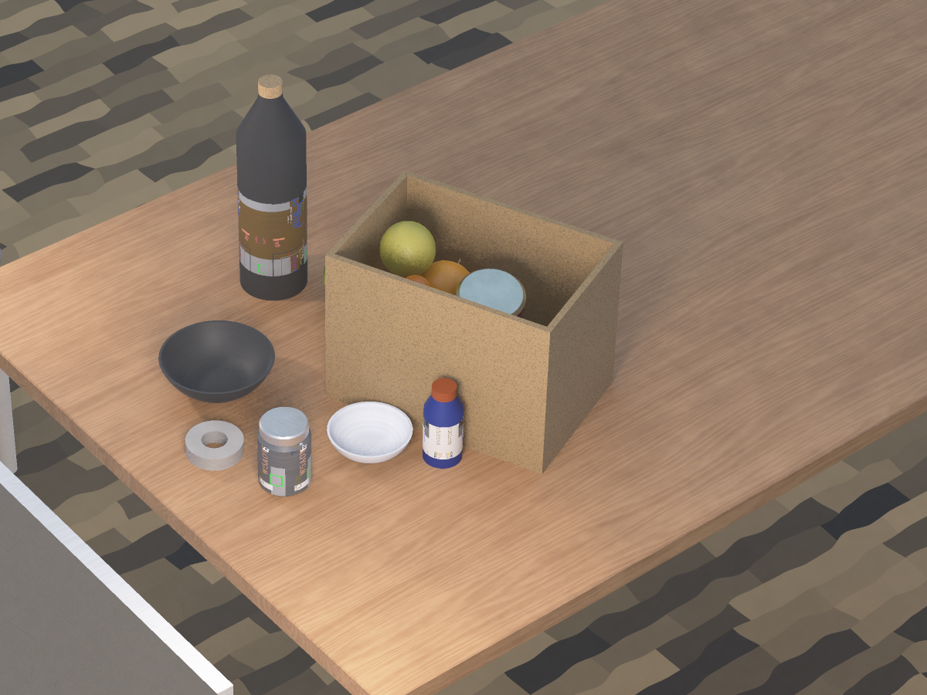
So which is further, the spot at pixel (44, 495) or the spot at pixel (239, 546)? Format: JSON
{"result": "spot at pixel (44, 495)"}
I wonder if the spot at pixel (785, 645) is further away from the camera than the spot at pixel (519, 242). Format: JSON
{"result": true}
What is the distance between the camera and the bowl at (216, 360) (metres)? A rough figure will do. Format: JSON
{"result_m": 3.7}
distance camera the jar at (284, 452)
(in metres) A rough figure will do. Format: JSON
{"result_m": 3.5}
What is the depth value of the spot at pixel (174, 342) (metres)? A rough figure will do. Format: JSON
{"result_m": 3.7}
For the spot at pixel (527, 199) and the spot at pixel (307, 116), which is farther from the camera? Format: JSON
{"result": "spot at pixel (307, 116)"}
